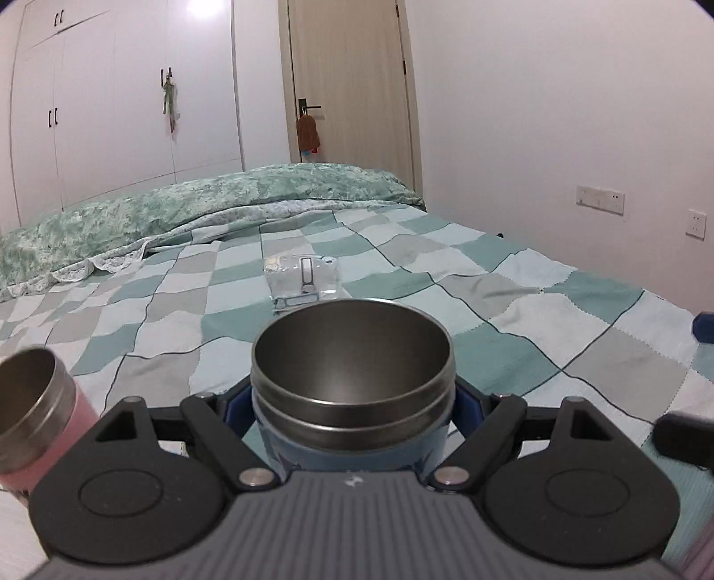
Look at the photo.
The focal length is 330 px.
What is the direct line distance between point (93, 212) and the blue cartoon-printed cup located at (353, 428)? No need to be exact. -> 1202 millimetres
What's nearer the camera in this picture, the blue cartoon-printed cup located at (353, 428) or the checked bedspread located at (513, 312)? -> the blue cartoon-printed cup
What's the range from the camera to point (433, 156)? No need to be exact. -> 2117 millimetres
